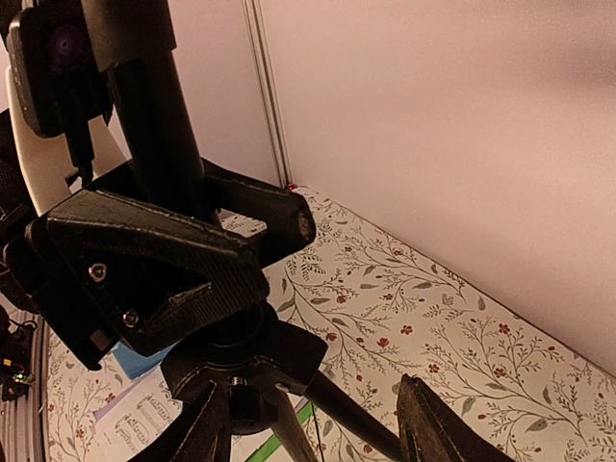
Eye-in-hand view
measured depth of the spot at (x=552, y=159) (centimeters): 30.2
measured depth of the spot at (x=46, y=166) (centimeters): 10.6
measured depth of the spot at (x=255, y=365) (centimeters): 11.1
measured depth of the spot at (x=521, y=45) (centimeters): 27.3
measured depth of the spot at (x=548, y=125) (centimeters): 29.0
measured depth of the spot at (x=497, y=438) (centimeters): 27.7
